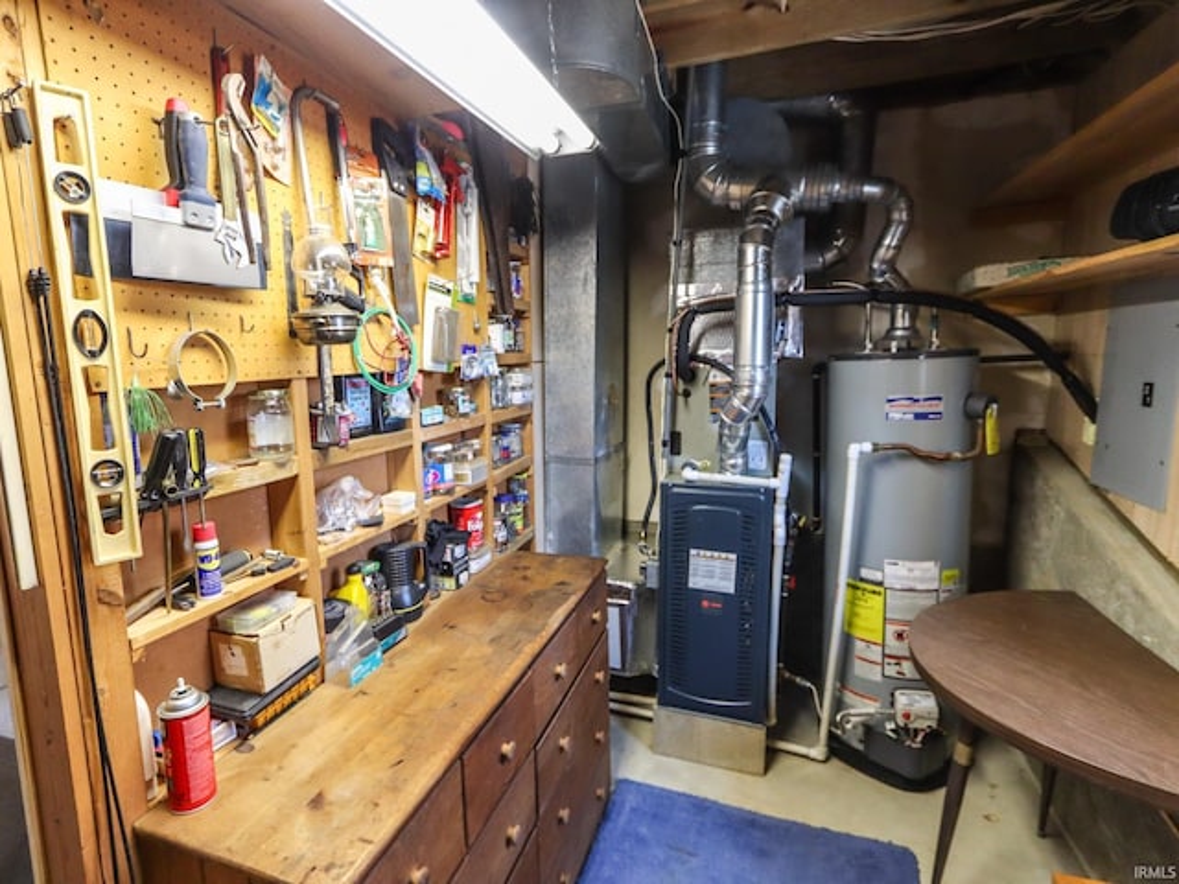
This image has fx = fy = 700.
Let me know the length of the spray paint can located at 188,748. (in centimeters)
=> About 18.4cm
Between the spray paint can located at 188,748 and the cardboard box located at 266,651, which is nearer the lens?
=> The spray paint can
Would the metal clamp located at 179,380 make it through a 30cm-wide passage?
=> Yep
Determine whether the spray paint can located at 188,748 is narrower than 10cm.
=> Yep
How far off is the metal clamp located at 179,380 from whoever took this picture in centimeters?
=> About 103.6cm
